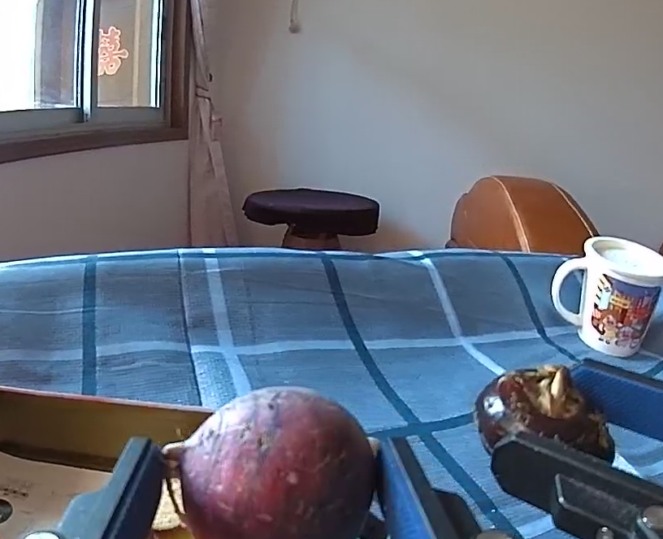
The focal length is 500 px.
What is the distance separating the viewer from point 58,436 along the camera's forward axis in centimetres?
22.5

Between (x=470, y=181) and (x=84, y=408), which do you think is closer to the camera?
(x=84, y=408)

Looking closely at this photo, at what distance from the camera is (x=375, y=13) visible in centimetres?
230.7

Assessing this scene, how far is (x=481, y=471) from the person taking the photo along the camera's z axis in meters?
0.265

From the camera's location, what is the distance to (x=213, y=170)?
2361 mm

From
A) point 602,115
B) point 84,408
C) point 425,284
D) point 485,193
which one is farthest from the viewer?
point 602,115

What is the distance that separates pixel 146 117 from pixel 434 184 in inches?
56.52

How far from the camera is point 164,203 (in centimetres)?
217.9

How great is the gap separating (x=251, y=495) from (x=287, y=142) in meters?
2.567

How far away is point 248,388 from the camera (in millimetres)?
313

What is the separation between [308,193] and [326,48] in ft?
2.565

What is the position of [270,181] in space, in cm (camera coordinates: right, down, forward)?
(-32.0, -47.1, 261.6)

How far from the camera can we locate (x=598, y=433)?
0.122 metres

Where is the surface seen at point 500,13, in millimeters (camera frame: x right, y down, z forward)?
(890, -1314, 2204)

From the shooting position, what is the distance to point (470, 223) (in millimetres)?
1873

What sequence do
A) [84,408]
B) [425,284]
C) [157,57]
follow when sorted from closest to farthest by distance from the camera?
[84,408]
[425,284]
[157,57]

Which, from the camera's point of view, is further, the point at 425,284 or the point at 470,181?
the point at 470,181

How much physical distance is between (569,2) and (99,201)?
2.448 m

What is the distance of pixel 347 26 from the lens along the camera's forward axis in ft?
7.696

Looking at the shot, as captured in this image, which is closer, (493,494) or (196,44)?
(493,494)

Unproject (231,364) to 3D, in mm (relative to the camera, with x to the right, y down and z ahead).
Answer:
(-69, 66, 336)

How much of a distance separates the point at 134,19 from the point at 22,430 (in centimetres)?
223.0

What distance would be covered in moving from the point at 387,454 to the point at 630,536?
0.061 metres
